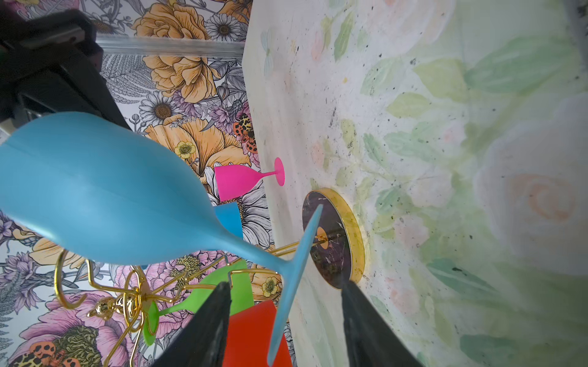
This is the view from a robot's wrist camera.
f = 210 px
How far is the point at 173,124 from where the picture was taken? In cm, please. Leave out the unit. 71.6
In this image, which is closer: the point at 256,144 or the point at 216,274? point at 216,274
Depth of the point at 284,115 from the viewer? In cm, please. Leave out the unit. 47.6
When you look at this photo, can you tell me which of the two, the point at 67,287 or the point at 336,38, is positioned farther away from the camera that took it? point at 67,287
